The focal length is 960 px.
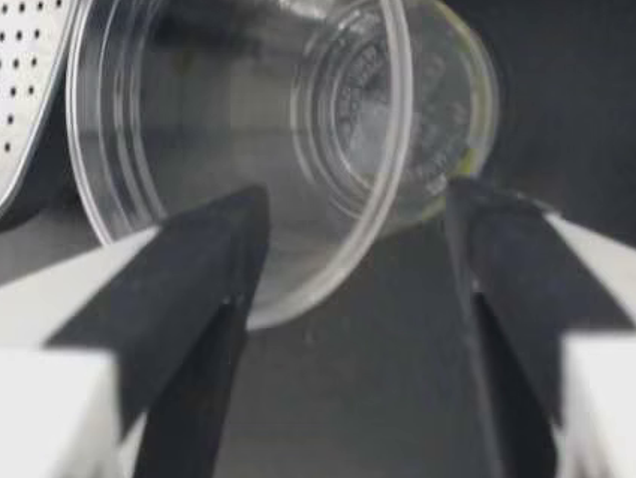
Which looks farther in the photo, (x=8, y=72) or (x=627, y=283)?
(x=8, y=72)

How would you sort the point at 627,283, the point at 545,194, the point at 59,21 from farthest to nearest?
the point at 59,21, the point at 545,194, the point at 627,283

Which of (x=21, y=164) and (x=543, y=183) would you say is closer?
(x=543, y=183)

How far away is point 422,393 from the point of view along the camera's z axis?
239 millimetres

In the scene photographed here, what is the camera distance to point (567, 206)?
21.3cm

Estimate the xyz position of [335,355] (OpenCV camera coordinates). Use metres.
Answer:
(0.005, 0.031, 0.256)

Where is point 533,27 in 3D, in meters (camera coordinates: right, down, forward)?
(0.049, -0.048, 0.216)

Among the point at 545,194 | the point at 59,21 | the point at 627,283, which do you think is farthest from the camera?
the point at 59,21

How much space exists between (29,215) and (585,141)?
0.19 metres

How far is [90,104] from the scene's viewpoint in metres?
0.20

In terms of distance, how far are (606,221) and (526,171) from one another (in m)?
0.02

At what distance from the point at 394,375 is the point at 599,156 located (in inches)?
3.01

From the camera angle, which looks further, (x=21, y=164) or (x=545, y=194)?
(x=21, y=164)

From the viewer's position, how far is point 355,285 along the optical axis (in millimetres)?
251

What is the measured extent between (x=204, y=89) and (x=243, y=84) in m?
0.01

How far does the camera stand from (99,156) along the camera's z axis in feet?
0.68

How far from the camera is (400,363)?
0.797 ft

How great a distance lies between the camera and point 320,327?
0.26m

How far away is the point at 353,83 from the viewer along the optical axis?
0.807ft

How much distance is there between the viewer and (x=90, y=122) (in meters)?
0.21

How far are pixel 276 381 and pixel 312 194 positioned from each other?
5.6 cm

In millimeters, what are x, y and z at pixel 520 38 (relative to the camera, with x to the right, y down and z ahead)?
(47, -46, 219)
